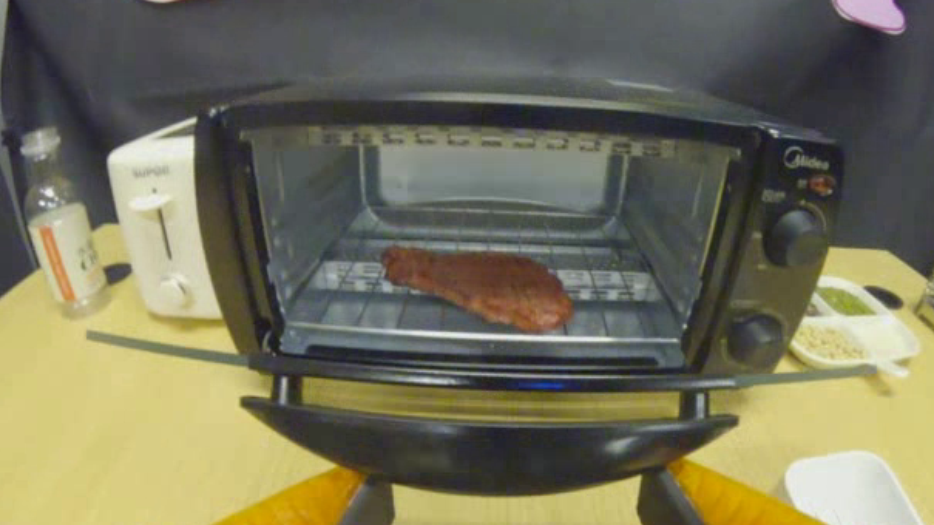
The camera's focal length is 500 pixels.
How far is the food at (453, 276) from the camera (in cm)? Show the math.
Real size ≈ 12.7 cm
Edges: (383, 259), (574, 306)
Apparent size = √((574 - 383)² + (306 - 259)²) = 197 px
Distance from the camera = focal length × real size / apparent size = 500 × 12.7 / 197 = 32.2 cm
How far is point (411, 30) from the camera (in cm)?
50.4
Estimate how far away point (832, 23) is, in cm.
51.0
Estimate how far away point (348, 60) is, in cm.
51.0
